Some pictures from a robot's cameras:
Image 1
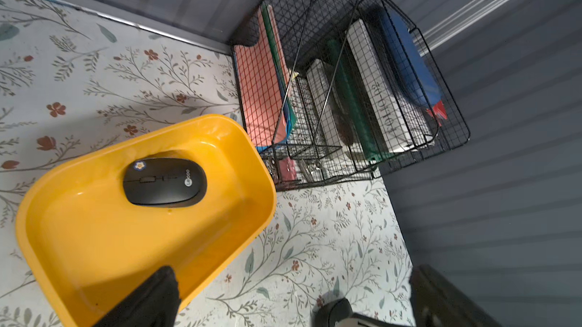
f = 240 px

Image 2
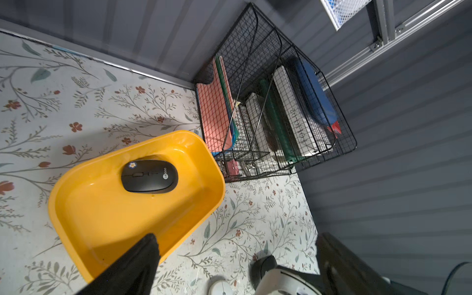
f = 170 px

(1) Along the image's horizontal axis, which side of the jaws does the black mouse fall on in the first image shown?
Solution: Left.
